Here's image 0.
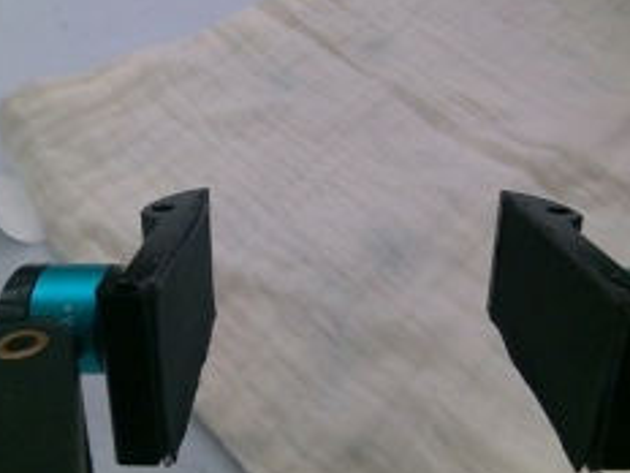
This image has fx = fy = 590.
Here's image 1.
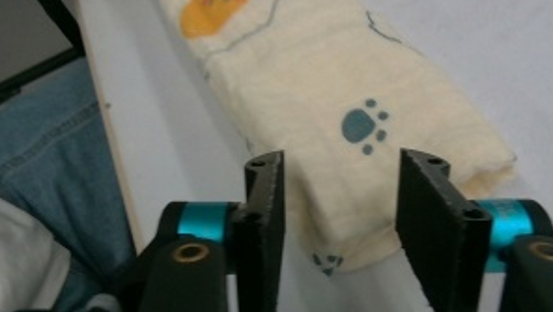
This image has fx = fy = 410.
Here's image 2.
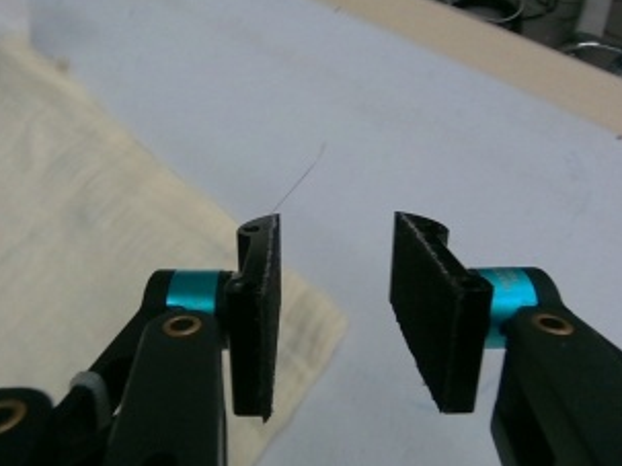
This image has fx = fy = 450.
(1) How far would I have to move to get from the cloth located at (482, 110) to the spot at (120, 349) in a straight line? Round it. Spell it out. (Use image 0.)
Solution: twenty centimetres
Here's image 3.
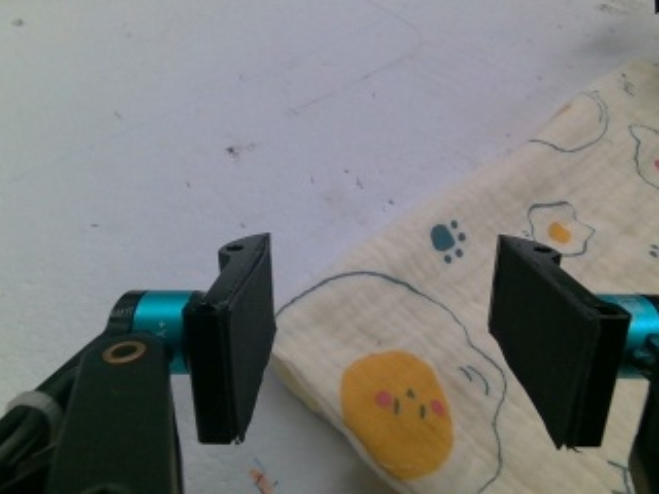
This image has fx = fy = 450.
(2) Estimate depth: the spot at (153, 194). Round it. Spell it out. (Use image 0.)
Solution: twenty centimetres
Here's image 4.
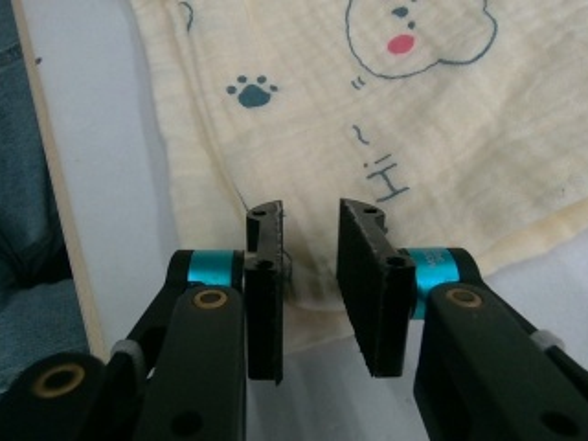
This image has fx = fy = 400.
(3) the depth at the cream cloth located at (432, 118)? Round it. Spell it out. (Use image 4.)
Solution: thirteen centimetres
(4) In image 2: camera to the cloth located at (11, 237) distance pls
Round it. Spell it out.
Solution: twenty-two centimetres
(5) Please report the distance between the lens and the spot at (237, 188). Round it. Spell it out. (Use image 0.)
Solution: twenty-one centimetres
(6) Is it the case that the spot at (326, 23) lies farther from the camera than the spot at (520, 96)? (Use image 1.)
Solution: yep
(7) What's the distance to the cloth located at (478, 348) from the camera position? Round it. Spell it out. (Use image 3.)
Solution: fifteen centimetres
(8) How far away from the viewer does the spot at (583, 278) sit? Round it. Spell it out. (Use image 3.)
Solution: eighteen centimetres
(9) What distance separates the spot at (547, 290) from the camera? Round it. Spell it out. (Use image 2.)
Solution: eight centimetres
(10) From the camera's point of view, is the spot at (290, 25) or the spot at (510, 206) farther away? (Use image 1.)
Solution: the spot at (290, 25)
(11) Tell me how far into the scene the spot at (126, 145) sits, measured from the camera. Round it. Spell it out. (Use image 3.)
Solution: twenty centimetres
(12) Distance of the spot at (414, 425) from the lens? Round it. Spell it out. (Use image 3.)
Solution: thirteen centimetres
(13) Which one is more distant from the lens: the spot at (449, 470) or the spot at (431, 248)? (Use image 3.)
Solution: the spot at (431, 248)
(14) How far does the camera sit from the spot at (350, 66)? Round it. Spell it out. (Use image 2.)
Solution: twenty-nine centimetres
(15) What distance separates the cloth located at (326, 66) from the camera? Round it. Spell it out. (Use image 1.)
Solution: fifteen centimetres
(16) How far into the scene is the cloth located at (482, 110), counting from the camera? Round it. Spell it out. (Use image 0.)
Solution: twenty-four centimetres
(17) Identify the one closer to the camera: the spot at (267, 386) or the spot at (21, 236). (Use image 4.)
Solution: the spot at (267, 386)
